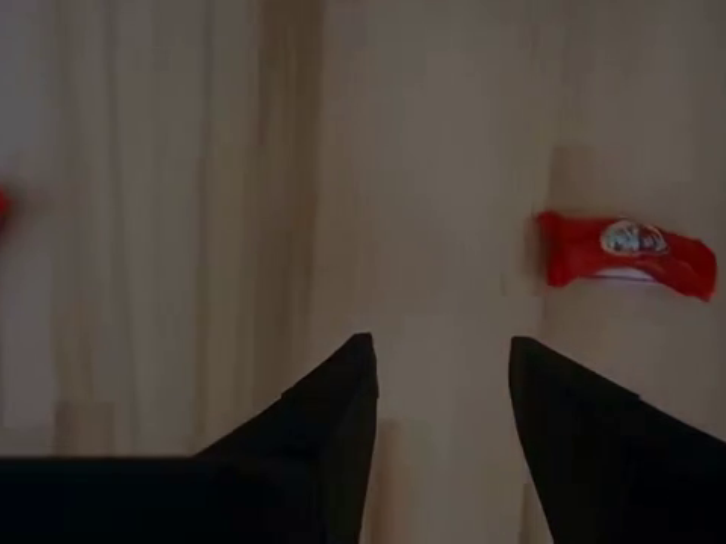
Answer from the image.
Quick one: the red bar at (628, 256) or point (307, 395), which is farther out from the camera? the red bar at (628, 256)
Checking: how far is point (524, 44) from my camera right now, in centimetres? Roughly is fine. 22 centimetres
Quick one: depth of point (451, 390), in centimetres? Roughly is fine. 24 centimetres
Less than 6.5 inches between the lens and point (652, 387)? no
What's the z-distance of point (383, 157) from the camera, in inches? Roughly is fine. 9 inches
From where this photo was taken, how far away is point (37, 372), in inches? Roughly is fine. 9 inches
